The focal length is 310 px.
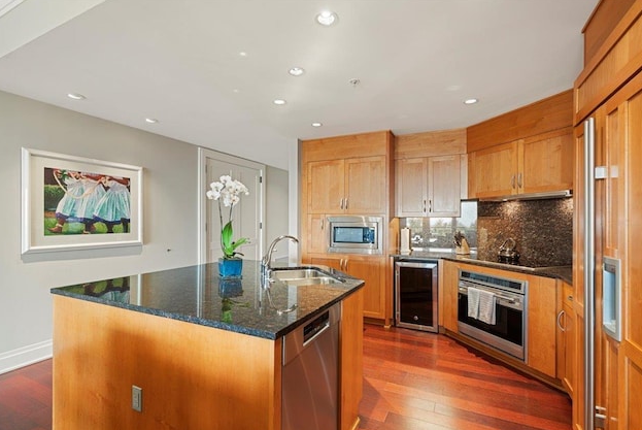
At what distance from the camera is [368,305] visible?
148 inches

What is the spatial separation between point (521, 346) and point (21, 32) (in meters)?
4.20

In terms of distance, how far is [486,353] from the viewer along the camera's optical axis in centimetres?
296

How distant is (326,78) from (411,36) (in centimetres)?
73

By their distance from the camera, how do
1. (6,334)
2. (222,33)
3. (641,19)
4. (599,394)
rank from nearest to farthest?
1. (641,19)
2. (599,394)
3. (222,33)
4. (6,334)

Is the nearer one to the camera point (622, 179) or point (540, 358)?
point (622, 179)

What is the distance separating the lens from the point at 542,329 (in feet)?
8.12

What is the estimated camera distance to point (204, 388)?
4.10 feet

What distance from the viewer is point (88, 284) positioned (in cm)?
184

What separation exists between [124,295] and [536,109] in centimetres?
349

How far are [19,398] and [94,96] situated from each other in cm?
240

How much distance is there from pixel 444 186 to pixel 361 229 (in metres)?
1.13

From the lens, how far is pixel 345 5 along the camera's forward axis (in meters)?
1.54

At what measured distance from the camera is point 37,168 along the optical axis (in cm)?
277

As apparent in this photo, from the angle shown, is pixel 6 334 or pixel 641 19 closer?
pixel 641 19

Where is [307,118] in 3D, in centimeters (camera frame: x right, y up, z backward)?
(-14, 102, -327)

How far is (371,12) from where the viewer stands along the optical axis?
1593 millimetres

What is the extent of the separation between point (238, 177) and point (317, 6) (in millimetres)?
4071

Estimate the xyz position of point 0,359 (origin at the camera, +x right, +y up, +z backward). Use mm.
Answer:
(-2671, -1203, -2561)

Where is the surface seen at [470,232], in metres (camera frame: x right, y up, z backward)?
(1.83, -0.22, -3.80)

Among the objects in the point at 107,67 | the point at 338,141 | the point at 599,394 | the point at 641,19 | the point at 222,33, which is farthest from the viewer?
the point at 338,141

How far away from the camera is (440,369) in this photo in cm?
265

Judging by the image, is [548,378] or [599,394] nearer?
[599,394]
